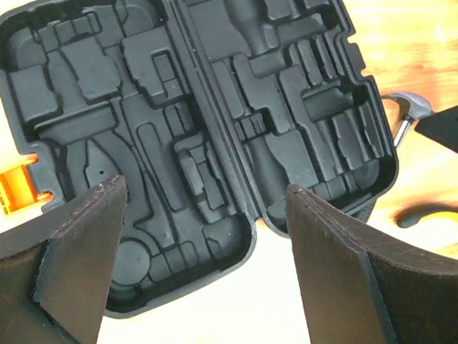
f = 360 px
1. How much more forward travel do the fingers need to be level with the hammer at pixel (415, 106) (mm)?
179 mm.
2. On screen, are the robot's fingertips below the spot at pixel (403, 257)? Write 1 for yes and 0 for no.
0.
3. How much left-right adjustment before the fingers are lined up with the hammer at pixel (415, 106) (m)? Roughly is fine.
Right: 0.21 m.
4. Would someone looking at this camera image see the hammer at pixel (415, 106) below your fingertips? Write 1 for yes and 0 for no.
0.
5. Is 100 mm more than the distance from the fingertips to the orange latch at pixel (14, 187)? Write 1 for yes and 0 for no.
0
